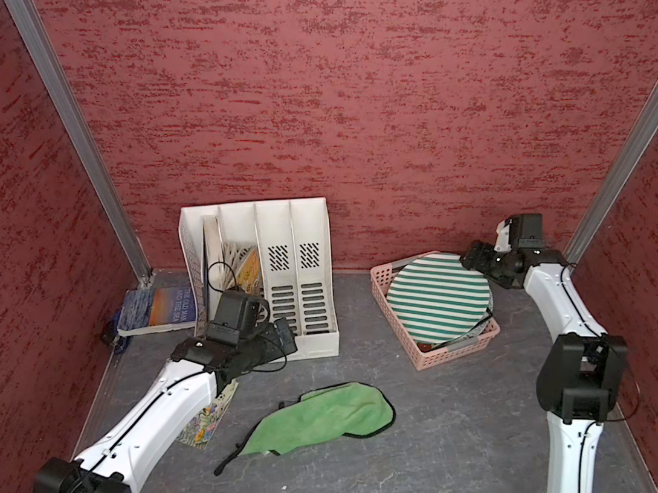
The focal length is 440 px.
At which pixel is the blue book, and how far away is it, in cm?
(137, 304), 113.4 cm
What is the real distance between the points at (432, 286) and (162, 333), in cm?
69.1
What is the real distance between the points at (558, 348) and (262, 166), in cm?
73.0
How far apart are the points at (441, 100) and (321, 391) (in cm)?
66.7
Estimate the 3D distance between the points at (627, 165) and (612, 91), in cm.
18.2
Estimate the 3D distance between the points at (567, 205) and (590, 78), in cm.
31.5
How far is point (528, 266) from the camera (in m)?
0.772
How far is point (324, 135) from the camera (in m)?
0.951
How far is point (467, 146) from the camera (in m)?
0.974
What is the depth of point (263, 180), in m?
1.040
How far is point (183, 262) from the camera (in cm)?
96.2
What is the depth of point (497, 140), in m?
0.964
